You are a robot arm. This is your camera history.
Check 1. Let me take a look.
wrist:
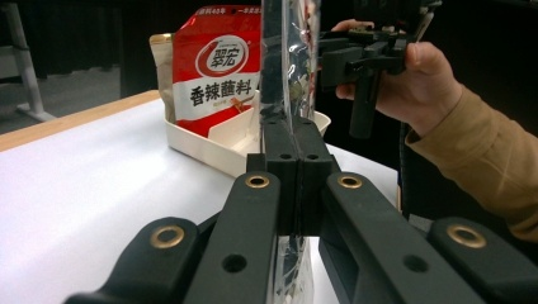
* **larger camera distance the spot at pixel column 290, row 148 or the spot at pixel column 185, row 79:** The spot at pixel column 185, row 79
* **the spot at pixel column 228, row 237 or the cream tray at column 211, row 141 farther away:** The cream tray at column 211, row 141
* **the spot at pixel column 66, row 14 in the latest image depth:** 194 cm
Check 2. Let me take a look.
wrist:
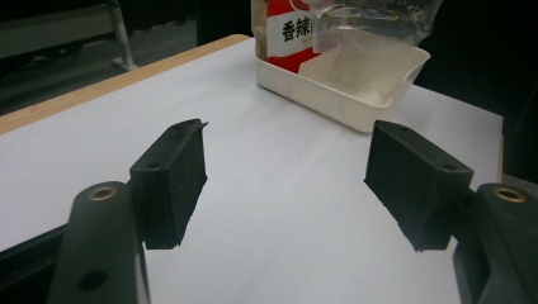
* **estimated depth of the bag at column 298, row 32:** 41 cm
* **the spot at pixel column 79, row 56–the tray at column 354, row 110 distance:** 217 cm
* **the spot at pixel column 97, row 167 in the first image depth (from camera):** 37 cm
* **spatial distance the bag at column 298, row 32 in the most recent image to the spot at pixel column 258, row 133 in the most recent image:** 17 cm
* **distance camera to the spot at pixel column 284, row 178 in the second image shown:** 31 cm
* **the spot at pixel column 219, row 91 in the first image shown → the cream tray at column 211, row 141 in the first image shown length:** 9 cm
